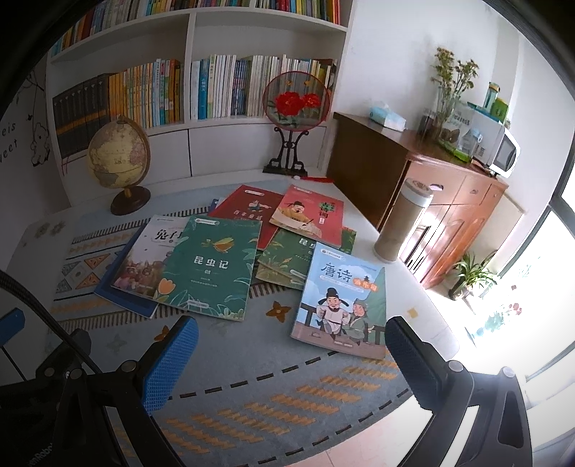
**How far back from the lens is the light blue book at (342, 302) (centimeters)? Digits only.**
38.9

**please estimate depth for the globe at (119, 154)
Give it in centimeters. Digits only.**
36.6

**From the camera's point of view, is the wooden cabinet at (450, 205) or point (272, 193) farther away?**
wooden cabinet at (450, 205)

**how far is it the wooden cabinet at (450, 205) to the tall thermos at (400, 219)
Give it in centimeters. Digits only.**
51.2

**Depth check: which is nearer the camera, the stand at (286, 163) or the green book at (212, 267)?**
green book

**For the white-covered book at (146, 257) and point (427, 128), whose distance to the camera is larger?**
point (427, 128)

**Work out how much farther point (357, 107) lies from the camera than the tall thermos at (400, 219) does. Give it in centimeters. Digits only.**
25.2

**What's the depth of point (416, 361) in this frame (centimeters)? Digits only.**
7.2

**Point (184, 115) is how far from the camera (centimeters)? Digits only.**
51.4

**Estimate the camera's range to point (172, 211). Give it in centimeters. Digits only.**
52.6

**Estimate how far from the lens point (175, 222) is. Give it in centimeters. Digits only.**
47.9

